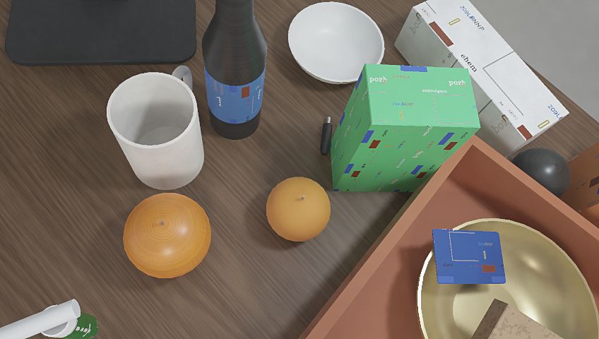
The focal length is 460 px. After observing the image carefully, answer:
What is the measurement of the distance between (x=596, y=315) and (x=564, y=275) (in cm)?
4.6

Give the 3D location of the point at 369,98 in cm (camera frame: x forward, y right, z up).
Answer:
(38.9, 5.9, 6.0)

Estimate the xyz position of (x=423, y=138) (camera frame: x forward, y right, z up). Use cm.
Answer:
(40.7, 11.0, 2.8)

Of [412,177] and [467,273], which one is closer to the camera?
[467,273]

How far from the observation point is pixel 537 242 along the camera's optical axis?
49.2cm

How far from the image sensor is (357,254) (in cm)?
50.4

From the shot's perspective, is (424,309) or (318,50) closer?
(424,309)

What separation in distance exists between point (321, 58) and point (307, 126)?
3.93 inches

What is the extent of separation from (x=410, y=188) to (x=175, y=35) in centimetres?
34.1

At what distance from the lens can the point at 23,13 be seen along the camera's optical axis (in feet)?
1.82

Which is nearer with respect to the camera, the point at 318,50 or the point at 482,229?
the point at 482,229

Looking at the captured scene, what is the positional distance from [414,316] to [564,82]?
1541 mm

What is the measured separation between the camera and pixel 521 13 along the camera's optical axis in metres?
1.79

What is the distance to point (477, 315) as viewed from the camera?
1.601ft

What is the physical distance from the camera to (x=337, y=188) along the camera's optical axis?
0.52 meters

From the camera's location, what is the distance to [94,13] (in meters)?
0.57

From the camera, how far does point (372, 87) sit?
0.39m

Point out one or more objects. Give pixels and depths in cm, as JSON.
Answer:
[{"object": "bowl", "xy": [335, 42], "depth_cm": 60.7}, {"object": "box", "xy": [491, 68], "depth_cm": 53.3}, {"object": "card", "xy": [468, 257], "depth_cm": 46.8}]
